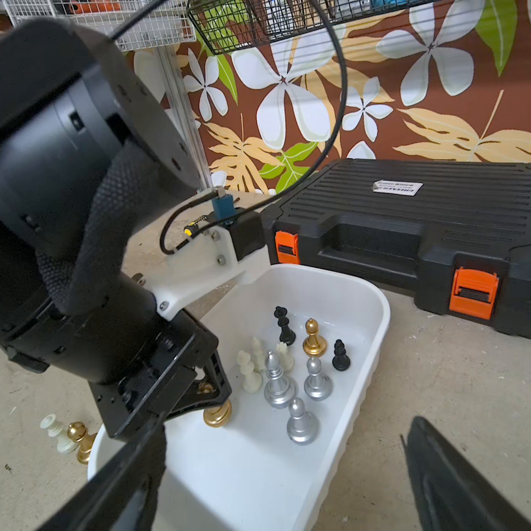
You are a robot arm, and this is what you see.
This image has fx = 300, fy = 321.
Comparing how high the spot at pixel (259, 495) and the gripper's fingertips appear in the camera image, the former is lower.
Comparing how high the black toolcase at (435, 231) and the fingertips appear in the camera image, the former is higher.
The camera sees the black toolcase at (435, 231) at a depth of 324 mm.
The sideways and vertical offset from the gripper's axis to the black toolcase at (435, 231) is 162 mm to the right and 27 mm down.
